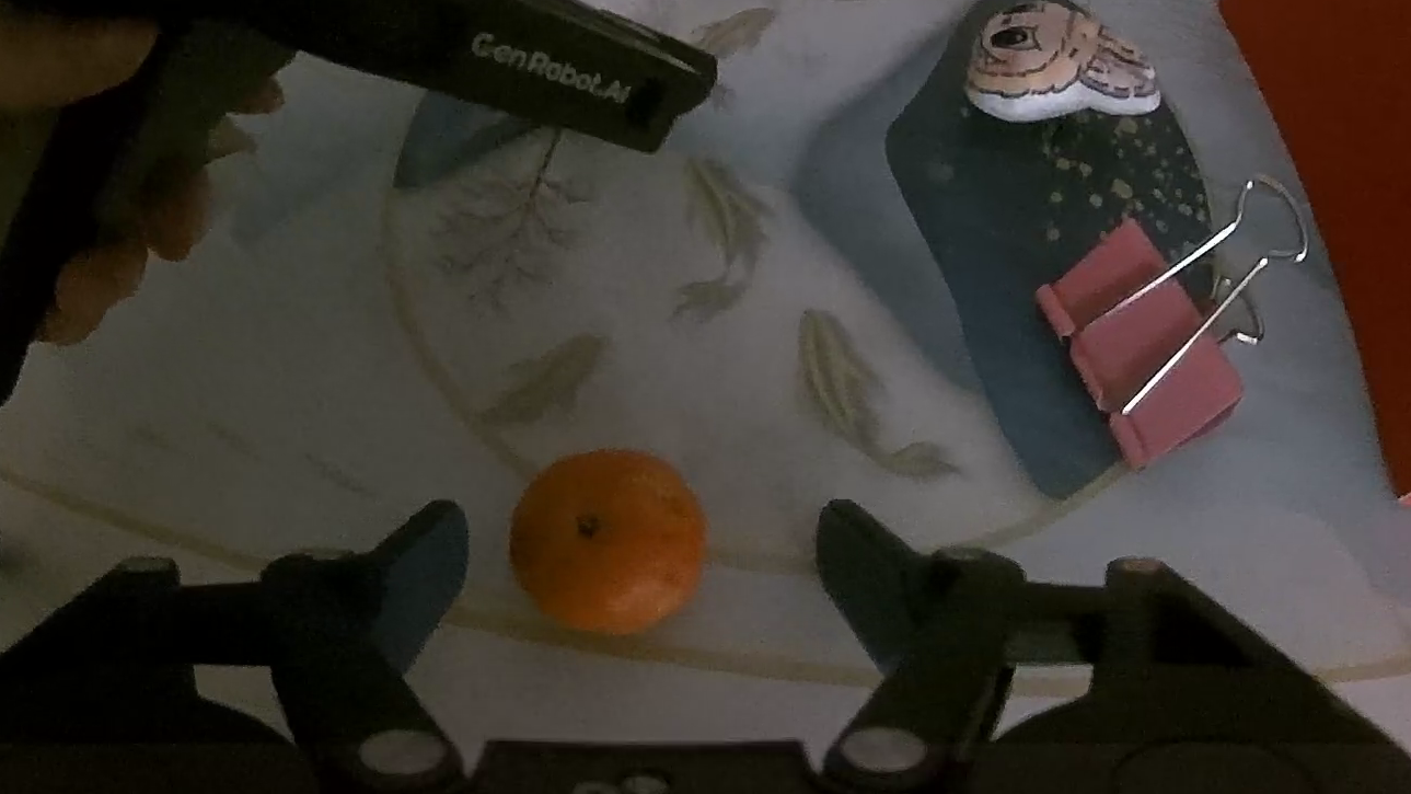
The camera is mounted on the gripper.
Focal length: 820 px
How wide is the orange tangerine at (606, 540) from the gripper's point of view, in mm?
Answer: 37mm
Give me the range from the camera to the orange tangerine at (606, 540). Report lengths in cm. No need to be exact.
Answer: 14cm
